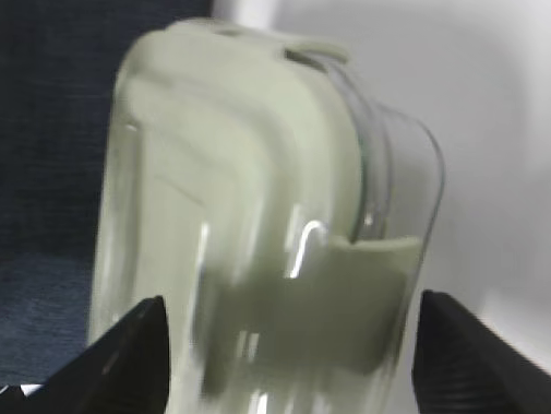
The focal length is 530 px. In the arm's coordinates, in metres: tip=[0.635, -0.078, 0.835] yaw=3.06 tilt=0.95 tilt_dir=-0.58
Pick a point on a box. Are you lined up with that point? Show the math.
Box: at (262, 245)
Going straight down, the gripper lands at: (290, 327)
Gap right in the picture ~ 0.010 m (as if seen from straight overhead; perspective puts the point's pixel left of the landing spot)
Gap up in the picture ~ 0.020 m
Picture right, in the arm's axes = (cos(yaw), sin(yaw)) = (cos(3.06), sin(3.06)) = (-0.997, 0.082)
Picture up, in the arm's axes = (-sin(yaw), cos(yaw)) = (-0.082, -0.997)
Move = gap right * picture right + gap up * picture up = 0.010 * (-0.997, 0.082) + 0.020 * (-0.082, -0.997) = (-0.012, -0.019) m
Target = tip + move = (0.635, -0.078) + (-0.012, -0.019) = (0.623, -0.097) m
Length of the move = sqrt((-0.012)**2 + (-0.019)**2) = 0.022 m
Lined up (within 0.02 m)? 0.022 >= 0.02, so no
